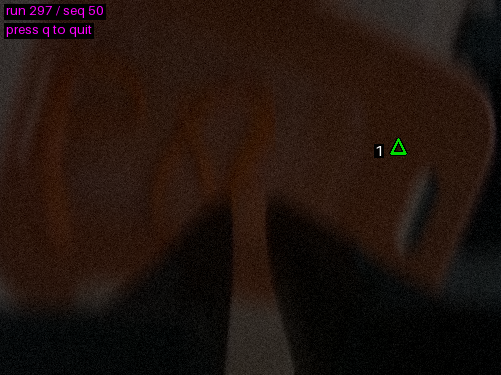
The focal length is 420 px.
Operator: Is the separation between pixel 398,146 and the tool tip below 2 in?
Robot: no
